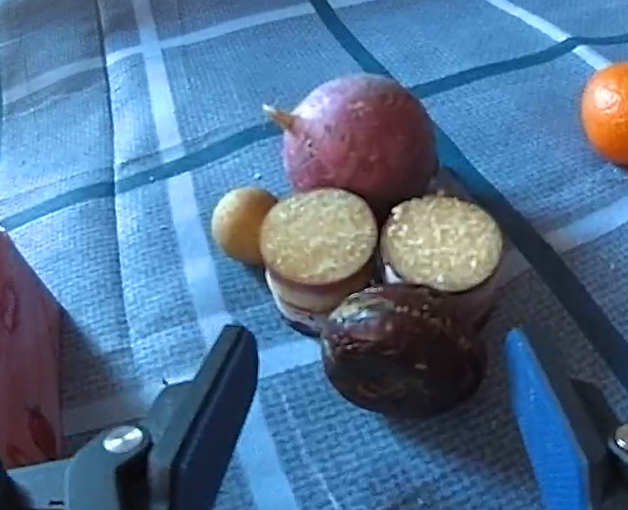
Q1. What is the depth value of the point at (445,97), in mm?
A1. 226 millimetres.

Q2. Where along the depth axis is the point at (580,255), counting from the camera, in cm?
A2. 15.9 centimetres.

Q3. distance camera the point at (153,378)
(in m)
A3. 0.155 metres.

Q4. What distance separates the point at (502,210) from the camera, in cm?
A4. 17.7 centimetres.

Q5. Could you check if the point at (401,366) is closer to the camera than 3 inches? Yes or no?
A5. No.

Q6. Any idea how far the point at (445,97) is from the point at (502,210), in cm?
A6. 7.5 centimetres.

